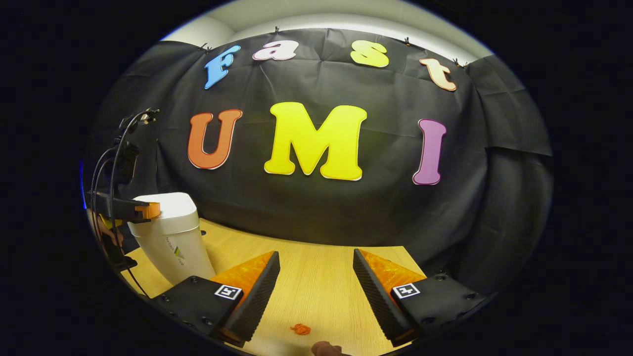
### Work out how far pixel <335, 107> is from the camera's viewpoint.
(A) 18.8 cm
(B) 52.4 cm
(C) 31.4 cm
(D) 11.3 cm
(B)

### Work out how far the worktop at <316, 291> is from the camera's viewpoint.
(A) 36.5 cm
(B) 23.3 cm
(A)

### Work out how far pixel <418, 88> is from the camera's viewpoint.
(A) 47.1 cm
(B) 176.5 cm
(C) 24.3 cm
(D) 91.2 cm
(A)

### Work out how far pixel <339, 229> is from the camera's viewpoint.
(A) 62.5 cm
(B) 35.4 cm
(A)

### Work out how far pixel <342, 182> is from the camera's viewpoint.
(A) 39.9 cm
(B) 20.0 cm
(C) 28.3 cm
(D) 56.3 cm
(D)

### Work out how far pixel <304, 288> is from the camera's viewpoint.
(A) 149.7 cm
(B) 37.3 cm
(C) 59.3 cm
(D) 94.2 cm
(B)

